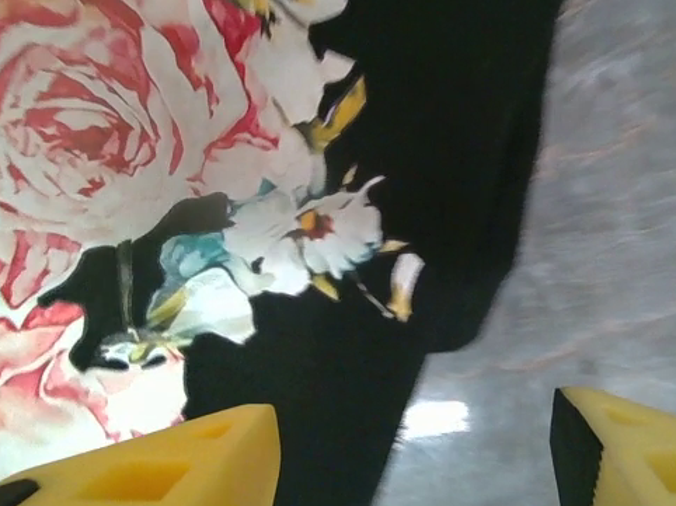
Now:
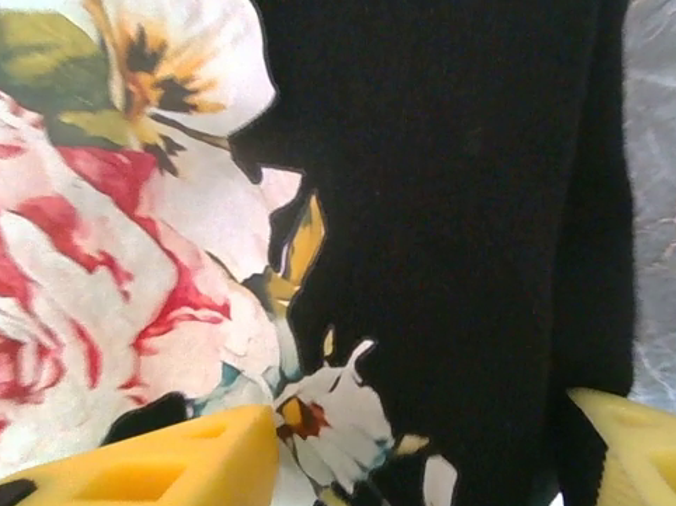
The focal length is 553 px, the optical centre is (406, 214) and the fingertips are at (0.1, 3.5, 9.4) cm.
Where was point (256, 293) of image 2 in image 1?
[304, 134]
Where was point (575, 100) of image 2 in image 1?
[526, 66]
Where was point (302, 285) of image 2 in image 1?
[340, 133]
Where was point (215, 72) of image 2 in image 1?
out of view
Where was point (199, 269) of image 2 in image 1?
[263, 109]
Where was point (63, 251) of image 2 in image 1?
[181, 68]
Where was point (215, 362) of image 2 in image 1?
[257, 177]
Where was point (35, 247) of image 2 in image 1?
[163, 59]
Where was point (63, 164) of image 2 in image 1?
[202, 6]
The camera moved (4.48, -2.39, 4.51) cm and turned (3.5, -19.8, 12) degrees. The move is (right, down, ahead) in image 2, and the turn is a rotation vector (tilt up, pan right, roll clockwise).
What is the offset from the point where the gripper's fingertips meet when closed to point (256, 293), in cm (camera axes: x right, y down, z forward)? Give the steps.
Match in image 1: (304, 134)
Lens distortion: small
Without the rotation = (304, 134) rotated by (-3.5, 19.8, -12) degrees = (485, 171)
Parallax in x = 485 - 256 = 229 px
Pixels from centre = 485 - 406 = 79 px
Depth = (focal length × move right - pixels from centre × move ahead) / parallax = (553 × 4.48 - 79 × 4.51) / 229 = (2477.44 - 356.29) / 229 = 2121.15 / 229 = 9.3 cm
Right of the camera = (x - centre x) × depth / focal length = (256 - 406) × 9.3 / 553 = -2.5 cm
Down from the camera = (y - centre y) × depth / focal length = (293 - 214) × 9.3 / 553 = 1.3 cm
Offset = (right, down, depth) - fingertips = (-2.5, 1.3, 9.3) - (0.1, 3.5, 9.4) = (-2.6, -2.2, -0.1) cm
Between the fingers? no
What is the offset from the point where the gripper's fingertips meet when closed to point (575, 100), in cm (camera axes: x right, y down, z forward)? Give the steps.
Match in image 1: (526, 66)
Lens distortion: small
Without the rotation = (526, 66) rotated by (-3.5, 19.8, -12) degrees = (709, 38)
Parallax in x = 709 - 575 = 134 px
Pixels from centre = 709 - 406 = 303 px
Depth = (focal length × move right - pixels from centre × move ahead) / parallax = (553 × 4.48 - 303 × 4.51) / 134 = (2477.44 - 1366.53) / 134 = 1110.91 / 134 = 8.3 cm
Right of the camera = (x - centre x) × depth / focal length = (575 - 406) × 8.3 / 553 = 2.5 cm
Down from the camera = (y - centre y) × depth / focal length = (100 - 214) × 8.3 / 553 = -1.7 cm
Offset = (right, down, depth) - fingertips = (2.5, -1.7, 8.3) - (0.1, 3.5, 9.4) = (2.4, -5.2, -1.1) cm
Between the fingers? no
